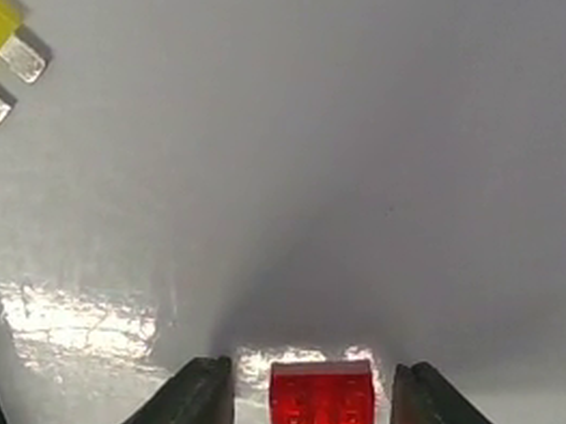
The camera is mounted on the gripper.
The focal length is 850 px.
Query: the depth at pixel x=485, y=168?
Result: I'd estimate 136 mm.
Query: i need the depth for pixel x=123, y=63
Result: Close to 132 mm.
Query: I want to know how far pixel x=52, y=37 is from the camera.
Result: Roughly 131 mm.
